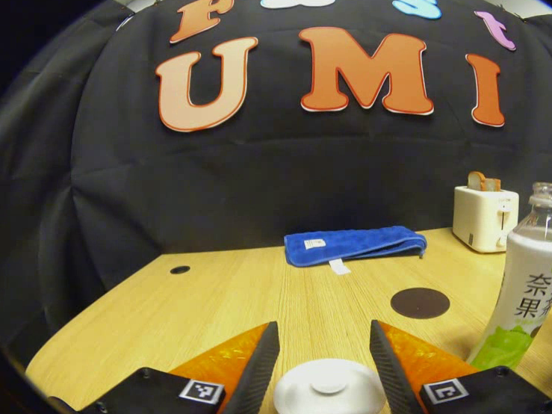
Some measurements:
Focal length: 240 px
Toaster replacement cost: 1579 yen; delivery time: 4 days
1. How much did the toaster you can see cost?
I can't tell what the toaster cost from the photo.
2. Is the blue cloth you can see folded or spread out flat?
Folded
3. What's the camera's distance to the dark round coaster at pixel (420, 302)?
About 30.1 centimetres
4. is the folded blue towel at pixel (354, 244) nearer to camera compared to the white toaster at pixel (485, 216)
No
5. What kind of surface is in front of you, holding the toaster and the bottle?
They are on a light wood-grain tabletop.
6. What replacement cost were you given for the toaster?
The toaster's replacement cost is 1579 yen.
